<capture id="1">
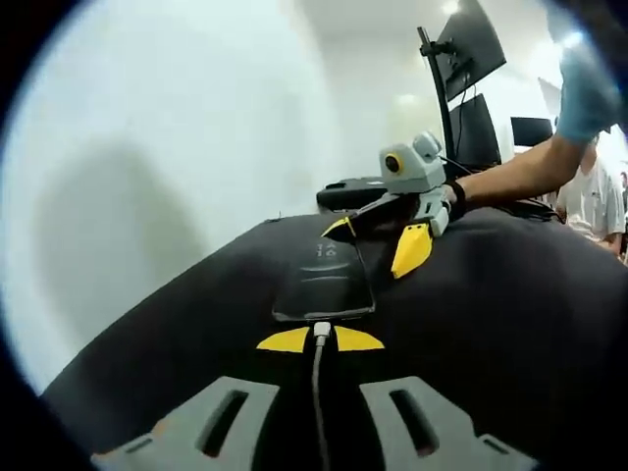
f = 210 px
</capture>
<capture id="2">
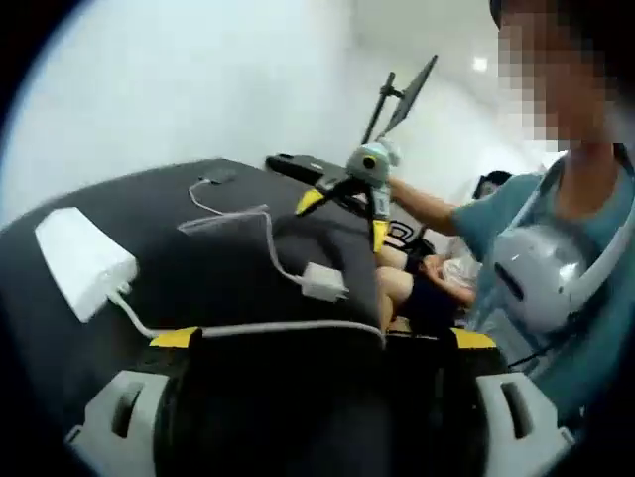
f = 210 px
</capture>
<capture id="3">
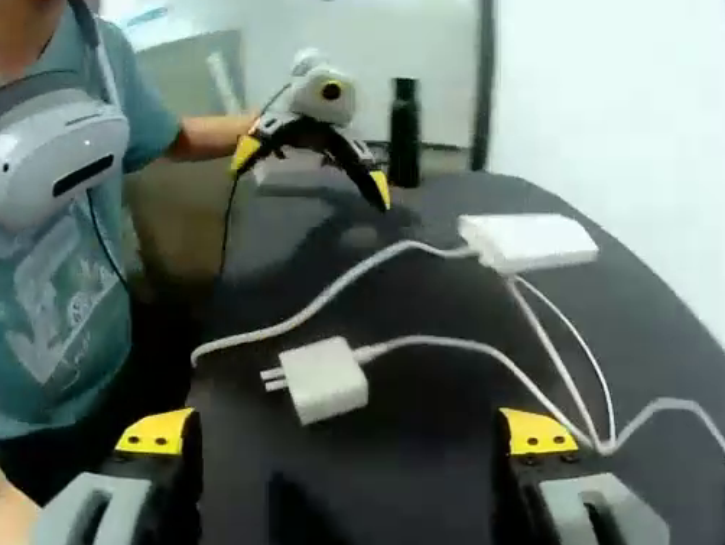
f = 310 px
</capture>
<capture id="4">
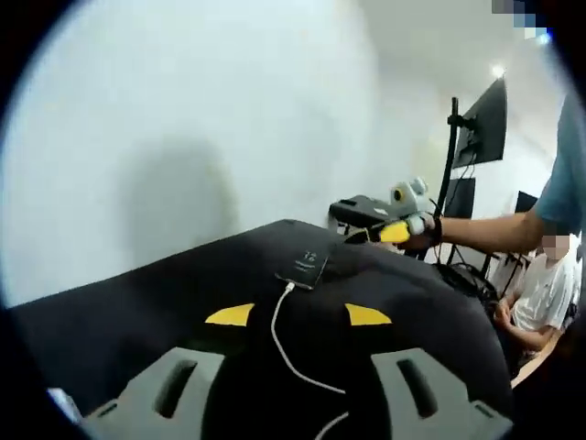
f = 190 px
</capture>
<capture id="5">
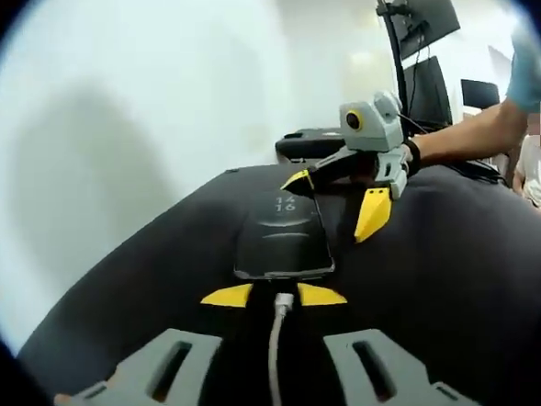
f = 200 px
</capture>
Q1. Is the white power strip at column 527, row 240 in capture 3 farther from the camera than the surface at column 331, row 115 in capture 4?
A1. nope

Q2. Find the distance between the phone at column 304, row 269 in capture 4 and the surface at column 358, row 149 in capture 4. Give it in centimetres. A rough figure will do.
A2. 117cm

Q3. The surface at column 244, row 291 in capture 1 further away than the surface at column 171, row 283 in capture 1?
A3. nope

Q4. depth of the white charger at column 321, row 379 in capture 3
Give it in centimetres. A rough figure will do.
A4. 17cm

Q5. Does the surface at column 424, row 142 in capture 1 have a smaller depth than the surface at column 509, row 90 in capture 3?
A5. yep

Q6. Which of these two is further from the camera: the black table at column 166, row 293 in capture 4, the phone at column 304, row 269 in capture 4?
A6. the phone

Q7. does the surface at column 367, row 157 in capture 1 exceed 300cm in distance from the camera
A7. nope

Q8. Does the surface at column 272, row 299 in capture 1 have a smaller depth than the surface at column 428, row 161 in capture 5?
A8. yep

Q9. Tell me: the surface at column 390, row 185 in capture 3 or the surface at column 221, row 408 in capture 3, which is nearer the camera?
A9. the surface at column 221, row 408 in capture 3

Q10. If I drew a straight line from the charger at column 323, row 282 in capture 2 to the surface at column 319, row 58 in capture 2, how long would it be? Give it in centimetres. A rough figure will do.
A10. 173cm

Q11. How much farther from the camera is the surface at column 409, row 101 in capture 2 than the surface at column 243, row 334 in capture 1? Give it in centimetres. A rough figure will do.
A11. 51cm

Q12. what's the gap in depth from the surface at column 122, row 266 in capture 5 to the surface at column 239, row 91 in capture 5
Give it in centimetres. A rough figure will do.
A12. 39cm

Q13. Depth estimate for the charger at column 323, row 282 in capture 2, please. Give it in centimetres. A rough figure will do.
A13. 26cm

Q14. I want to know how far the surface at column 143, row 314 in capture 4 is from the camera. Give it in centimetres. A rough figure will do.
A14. 17cm

